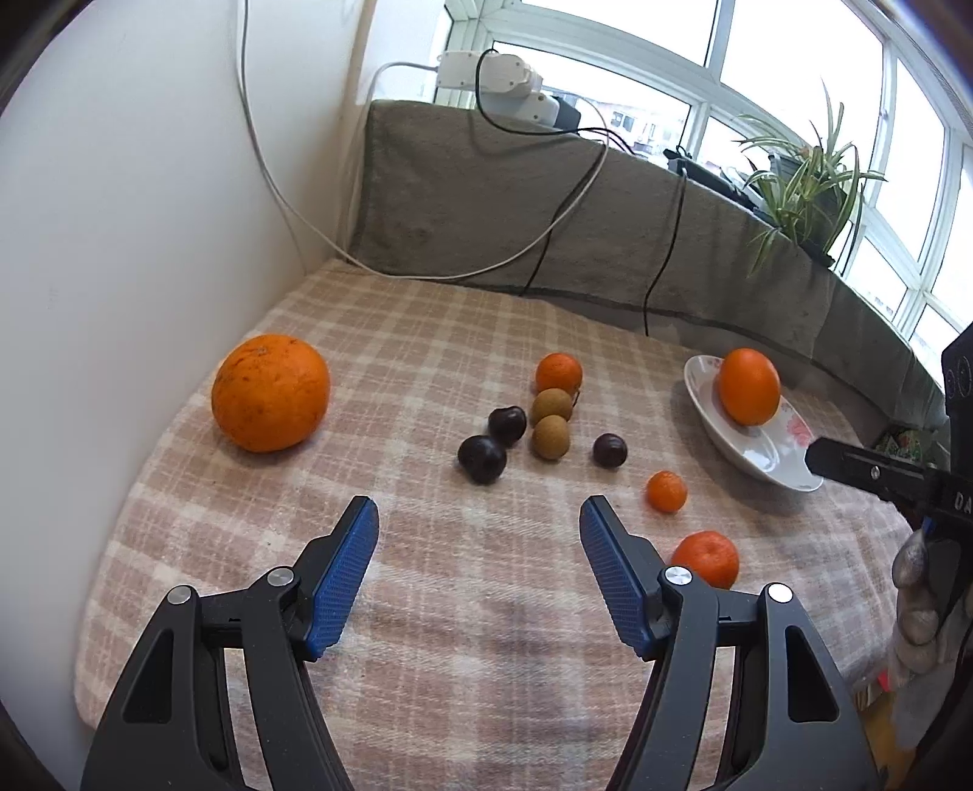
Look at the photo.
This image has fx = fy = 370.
Q: How far apart are the white flowered plate at 768,451 and the dark round plum at 481,454 in real space, point to point (cm)? Roughly is fine.
A: 29 cm
Q: closer to camera: the large orange at 272,388 or the white flowered plate at 768,451?
A: the large orange
Q: Give your best guess for how wide the dark round plum at 481,454 is. (Unit: cm) Roughly is fine.
A: 3 cm
Q: Say the depth of the dark round plum at 481,454. (Unit: cm) Roughly is fine.
A: 20 cm
